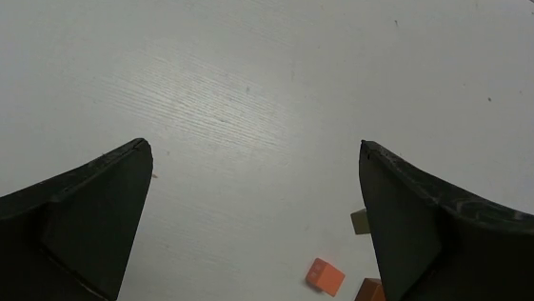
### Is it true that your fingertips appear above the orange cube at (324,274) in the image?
yes

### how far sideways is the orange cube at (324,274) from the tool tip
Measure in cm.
right: 7.3 centimeters

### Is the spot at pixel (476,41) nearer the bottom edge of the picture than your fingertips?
no

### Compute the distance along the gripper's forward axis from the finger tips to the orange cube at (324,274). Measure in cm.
4.4 centimeters

